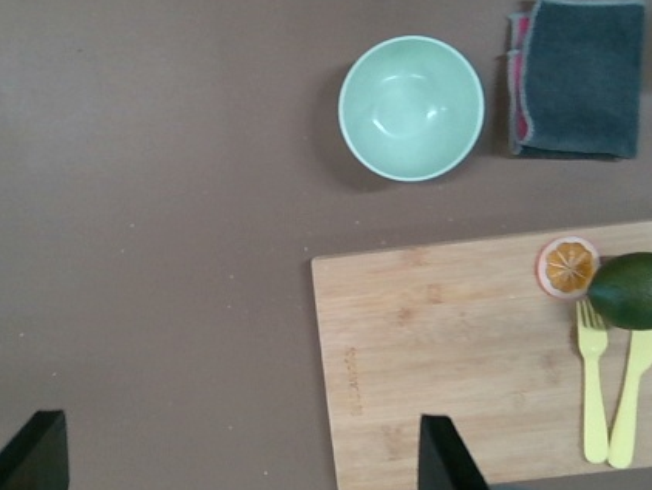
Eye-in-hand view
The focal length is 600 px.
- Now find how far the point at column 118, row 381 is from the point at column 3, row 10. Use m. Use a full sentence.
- Going straight from the point at column 3, row 10 to the point at column 118, row 381 covers 0.371 metres.
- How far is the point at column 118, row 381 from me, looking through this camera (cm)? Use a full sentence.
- The range from the camera to the point at column 118, row 381 is 58.7 centimetres.
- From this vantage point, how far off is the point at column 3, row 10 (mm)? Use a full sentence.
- In this image, the depth of the point at column 3, row 10 is roughly 525 millimetres.
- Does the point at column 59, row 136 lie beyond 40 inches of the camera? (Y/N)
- N
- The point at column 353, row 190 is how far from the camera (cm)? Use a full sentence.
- From the viewpoint of this photo, the point at column 353, row 190 is 56.3 centimetres away.
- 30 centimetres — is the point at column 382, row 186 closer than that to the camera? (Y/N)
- N
